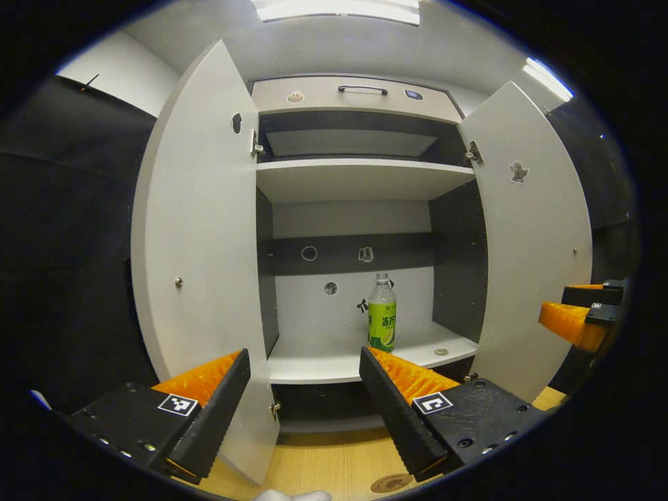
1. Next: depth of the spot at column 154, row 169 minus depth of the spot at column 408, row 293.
Approximately -54.6 cm.
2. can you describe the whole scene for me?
a white cabinet with both doors swung open stands on a light wood surface, with a drawer across the top and a bottle on its lower shelf. small stickers are dotted around the doors, drawer and back panel. black and orange gripper fingers reach in from the bottom, and dark coverings hang on both sides.
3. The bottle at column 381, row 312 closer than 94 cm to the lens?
yes
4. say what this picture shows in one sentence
a fisheye view of an open white cabinet with a green-labelled bottle inside and black and orange grippers in front of it.
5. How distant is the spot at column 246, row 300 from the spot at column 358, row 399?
50.3 cm or so.
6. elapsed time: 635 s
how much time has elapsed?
635 seconds have elapsed.
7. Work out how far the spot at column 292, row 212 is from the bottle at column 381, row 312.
Roughly 37.5 cm.
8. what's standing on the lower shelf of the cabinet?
a bottle with a green label
